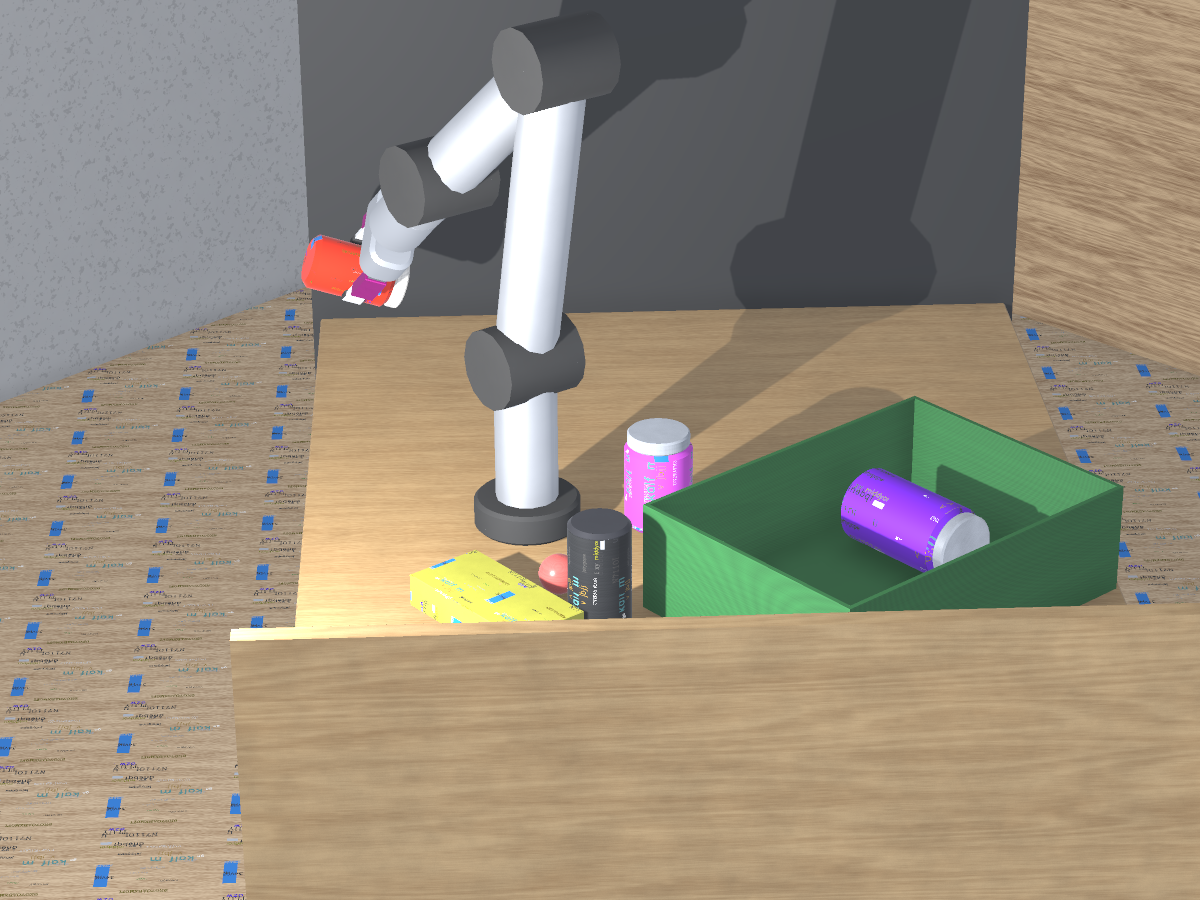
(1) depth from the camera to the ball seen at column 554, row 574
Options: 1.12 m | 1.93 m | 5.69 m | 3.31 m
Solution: 3.31 m
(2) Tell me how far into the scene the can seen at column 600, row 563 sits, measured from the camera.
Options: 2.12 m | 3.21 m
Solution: 3.21 m
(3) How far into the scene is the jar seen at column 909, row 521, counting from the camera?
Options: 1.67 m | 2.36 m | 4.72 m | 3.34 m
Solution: 3.34 m
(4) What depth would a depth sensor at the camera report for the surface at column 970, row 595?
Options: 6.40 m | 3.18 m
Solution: 3.18 m
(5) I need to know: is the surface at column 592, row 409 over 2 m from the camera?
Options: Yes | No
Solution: Yes
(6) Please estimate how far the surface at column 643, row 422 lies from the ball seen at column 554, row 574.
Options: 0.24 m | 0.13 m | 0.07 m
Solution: 0.24 m
